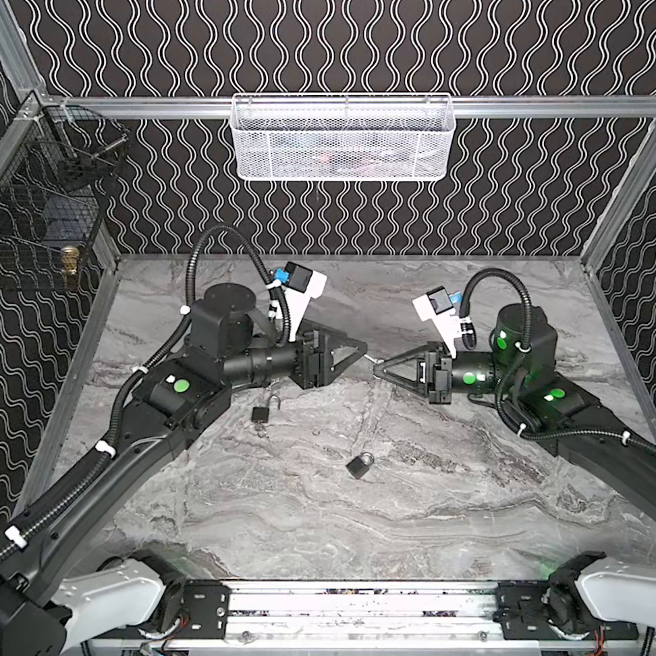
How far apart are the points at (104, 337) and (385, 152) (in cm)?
69.8
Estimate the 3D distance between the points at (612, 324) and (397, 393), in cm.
56.3
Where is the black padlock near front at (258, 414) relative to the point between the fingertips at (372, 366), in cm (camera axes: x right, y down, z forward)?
-19.1, 12.0, 26.3
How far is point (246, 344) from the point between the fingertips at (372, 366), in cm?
20.3
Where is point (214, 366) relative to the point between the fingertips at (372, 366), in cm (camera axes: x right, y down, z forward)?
-18.4, -1.7, -15.3
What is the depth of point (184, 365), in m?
0.57
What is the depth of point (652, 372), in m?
1.03
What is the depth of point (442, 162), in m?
0.92
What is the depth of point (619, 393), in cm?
99.8
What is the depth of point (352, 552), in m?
0.82
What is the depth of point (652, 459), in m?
0.50
